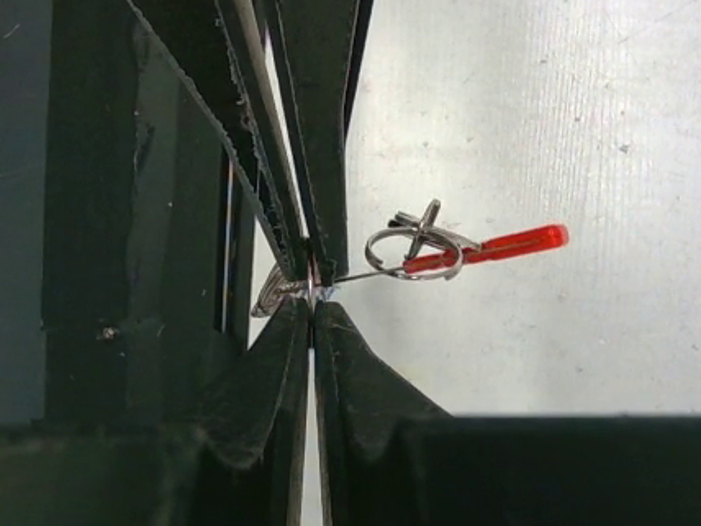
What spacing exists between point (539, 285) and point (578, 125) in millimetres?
97

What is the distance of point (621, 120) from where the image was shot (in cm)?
37.5

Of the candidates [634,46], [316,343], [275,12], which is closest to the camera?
[275,12]

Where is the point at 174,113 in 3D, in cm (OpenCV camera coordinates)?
(-11.8, -10.0, 42.4)

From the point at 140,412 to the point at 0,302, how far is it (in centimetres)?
13.3

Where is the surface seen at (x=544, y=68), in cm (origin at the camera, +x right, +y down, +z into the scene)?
(11.5, -11.5, 38.0)

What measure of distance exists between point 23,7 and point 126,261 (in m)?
0.198

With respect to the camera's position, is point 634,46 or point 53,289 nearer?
point 634,46

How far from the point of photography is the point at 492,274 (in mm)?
394

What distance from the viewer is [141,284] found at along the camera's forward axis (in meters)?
0.438

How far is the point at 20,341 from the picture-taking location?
46.0cm

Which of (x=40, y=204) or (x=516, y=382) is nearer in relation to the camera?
(x=516, y=382)

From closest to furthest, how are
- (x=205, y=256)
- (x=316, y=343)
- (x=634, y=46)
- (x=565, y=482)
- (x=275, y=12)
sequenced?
(x=565, y=482)
(x=275, y=12)
(x=316, y=343)
(x=634, y=46)
(x=205, y=256)

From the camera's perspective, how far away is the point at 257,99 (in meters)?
0.107

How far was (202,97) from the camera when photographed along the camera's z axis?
10.4 cm

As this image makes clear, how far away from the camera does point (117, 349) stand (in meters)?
0.445

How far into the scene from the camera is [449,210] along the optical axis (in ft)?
1.305

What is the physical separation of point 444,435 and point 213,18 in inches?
3.22

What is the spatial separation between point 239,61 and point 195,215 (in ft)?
1.104

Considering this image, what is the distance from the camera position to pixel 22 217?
452 mm

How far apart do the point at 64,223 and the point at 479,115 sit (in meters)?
0.291

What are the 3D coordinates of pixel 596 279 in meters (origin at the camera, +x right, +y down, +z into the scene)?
(0.144, 0.009, 0.384)
